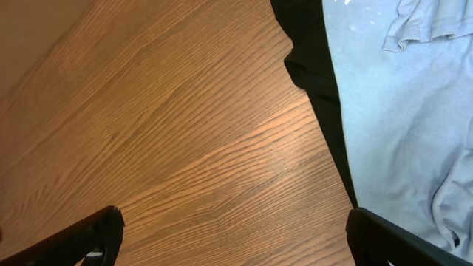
how far is the black garment seen at (299, 13) off the gripper centerline, left or right? Report lengths in cm.

8.1 cm right

Given the wrist camera frame, should the end effector be moved up or down to point directly at the black garment seen at (299, 13)?

up

Please estimate how far the black garment seen at (299, 13) lies ahead of the gripper tips along its pointing axis. Report lengths in cm.

26.7 cm

